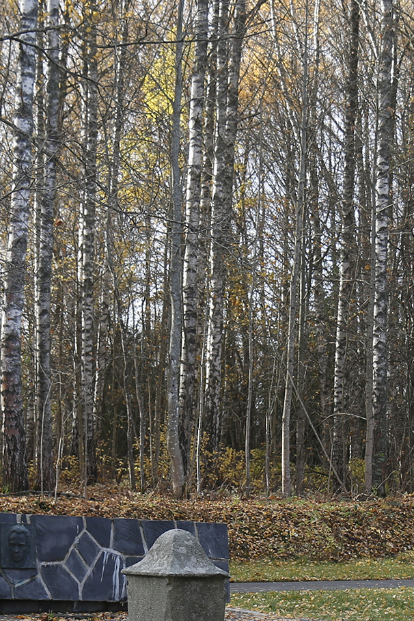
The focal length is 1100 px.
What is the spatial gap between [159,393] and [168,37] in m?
10.3

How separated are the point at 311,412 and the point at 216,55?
1181 centimetres

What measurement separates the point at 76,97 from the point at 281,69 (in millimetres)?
8810

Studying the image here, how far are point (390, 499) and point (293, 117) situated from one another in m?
10.3

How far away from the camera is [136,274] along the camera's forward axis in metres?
34.1

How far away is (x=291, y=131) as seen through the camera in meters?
28.4

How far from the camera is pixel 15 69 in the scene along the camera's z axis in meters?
31.3

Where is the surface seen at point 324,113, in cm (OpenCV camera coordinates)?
(336, -558, 3184)

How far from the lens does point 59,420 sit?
3394 cm

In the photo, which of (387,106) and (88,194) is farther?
(387,106)

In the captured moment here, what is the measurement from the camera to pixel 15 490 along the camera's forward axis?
2067cm

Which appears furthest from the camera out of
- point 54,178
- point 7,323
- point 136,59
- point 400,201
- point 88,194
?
point 400,201

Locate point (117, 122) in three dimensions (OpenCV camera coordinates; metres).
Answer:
(-2.00, -4.17, 25.02)

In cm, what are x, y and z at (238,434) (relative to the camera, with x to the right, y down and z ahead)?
(101, 395, 3478)

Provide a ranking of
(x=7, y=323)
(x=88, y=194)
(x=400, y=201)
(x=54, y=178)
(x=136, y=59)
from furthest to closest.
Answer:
(x=400, y=201)
(x=136, y=59)
(x=54, y=178)
(x=7, y=323)
(x=88, y=194)

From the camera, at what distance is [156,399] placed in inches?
1285

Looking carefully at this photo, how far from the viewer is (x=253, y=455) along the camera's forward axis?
3308 cm

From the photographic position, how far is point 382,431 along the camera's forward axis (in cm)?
2671

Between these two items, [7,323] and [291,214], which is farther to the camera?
[291,214]

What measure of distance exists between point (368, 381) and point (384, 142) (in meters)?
6.20

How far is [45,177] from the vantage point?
72.7 feet

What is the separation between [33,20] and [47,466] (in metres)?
8.68
